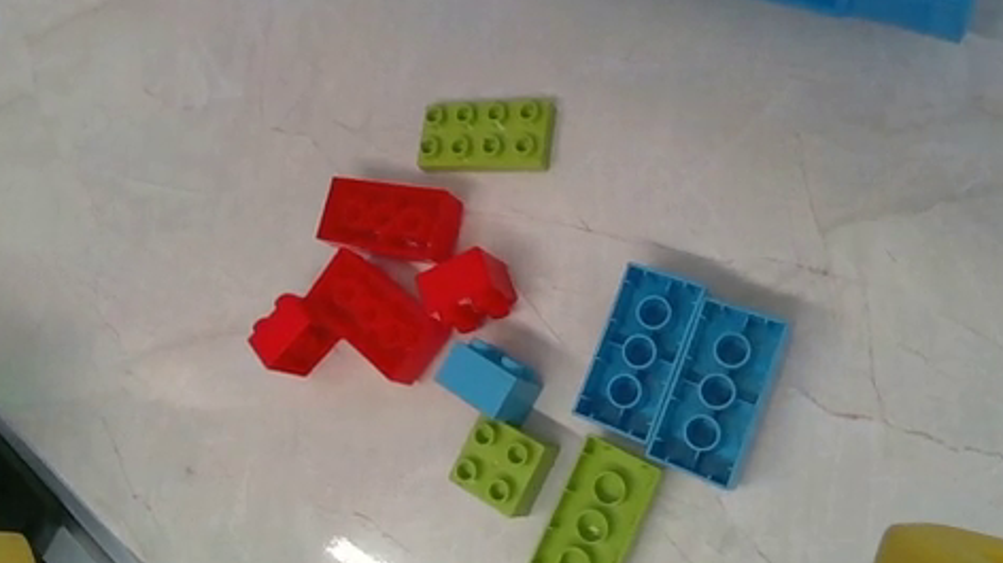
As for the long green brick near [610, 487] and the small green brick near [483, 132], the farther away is the small green brick.
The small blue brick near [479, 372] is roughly 0.9 inches across.
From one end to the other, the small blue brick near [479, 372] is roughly 1.6 inches.
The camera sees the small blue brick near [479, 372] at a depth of 13.2 inches.
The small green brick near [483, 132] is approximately 1.3 inches in width.
